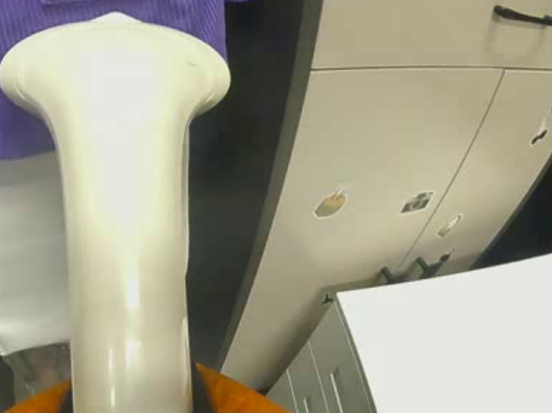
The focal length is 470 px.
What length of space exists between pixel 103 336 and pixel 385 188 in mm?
472

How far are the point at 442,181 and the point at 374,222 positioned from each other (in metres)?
0.112

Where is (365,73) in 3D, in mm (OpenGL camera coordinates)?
(83, 128, -385)

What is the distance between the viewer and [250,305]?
25.11 inches

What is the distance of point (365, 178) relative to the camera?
20.08 inches

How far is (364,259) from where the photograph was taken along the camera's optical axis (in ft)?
2.229

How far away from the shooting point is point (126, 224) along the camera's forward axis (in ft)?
0.394

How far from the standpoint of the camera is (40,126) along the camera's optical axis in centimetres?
24.4

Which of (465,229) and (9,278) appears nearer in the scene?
(9,278)

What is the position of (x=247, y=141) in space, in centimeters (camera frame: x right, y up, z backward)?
(-2.6, 7.1, -44.6)

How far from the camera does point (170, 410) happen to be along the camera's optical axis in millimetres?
105

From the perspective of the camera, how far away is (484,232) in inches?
32.79

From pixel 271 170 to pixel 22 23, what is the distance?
0.900ft

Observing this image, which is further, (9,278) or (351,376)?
(351,376)

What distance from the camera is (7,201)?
0.273 meters

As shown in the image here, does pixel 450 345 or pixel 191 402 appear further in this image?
pixel 450 345

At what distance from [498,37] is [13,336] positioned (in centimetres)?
59.6

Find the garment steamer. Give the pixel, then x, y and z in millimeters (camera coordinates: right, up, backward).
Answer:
(129,235), at (-39, -9, -120)
